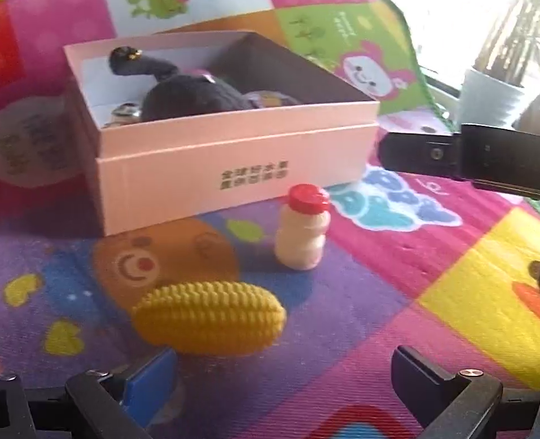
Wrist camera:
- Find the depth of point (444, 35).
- It's 209.8cm away.
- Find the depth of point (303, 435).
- It's 15.2cm away.
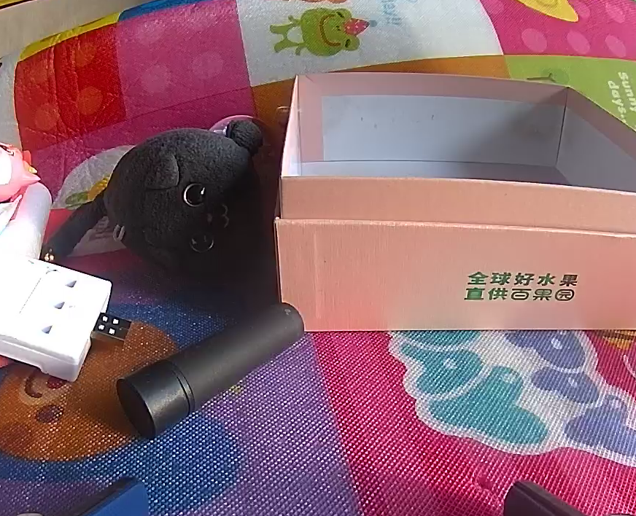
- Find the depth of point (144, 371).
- It's 16.8cm away.
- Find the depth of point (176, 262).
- It's 23.5cm away.
